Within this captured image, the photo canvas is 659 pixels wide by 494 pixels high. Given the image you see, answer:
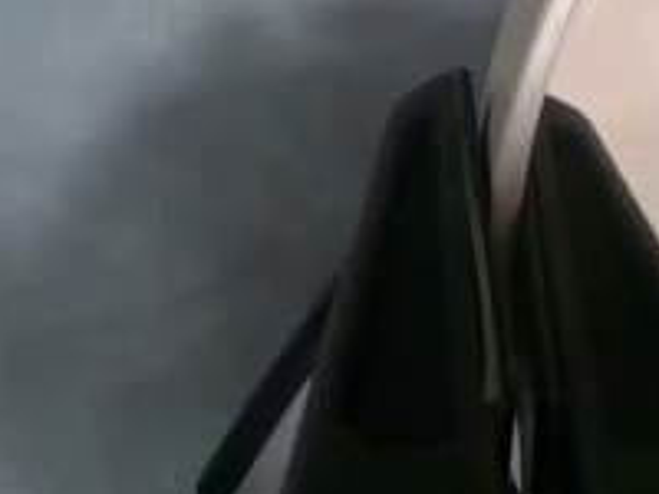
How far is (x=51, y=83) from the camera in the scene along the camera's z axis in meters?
0.632

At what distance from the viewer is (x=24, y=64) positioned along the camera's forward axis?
0.628 metres

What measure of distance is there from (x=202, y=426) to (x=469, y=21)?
0.976 feet

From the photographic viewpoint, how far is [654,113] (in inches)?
6.41

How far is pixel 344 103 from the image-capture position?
2.142 feet

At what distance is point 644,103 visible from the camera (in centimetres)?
16.1

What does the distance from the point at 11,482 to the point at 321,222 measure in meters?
0.249

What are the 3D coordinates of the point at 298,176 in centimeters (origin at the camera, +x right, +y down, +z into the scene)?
(-1.8, -4.4, 66.0)

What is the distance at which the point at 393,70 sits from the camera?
64.9cm

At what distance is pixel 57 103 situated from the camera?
2.086 feet

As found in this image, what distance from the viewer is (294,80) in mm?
643

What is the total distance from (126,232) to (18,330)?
90 mm

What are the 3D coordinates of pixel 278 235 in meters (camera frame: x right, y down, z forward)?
(-0.030, -0.008, 0.667)

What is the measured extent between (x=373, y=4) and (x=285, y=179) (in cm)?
11.9

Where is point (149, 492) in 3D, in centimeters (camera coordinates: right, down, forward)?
(-10.9, 15.0, 68.5)

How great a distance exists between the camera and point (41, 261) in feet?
2.172
